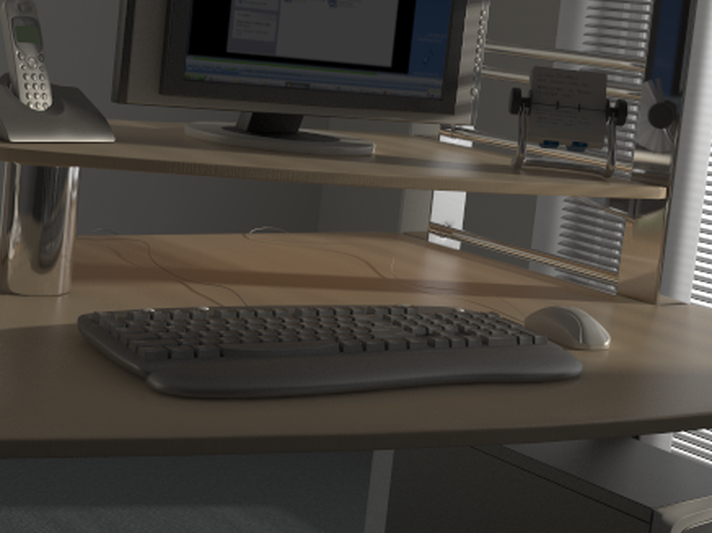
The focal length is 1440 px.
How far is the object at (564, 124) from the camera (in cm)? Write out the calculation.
Opposite edges: (509, 111), (628, 111)
True size ≈ 15.7 cm
Size in pixels = 628 − 509 = 119 px
Depth = focal length × true size ÷ size in pixels = 1440 × 15.7 ÷ 119 = 190.0 cm
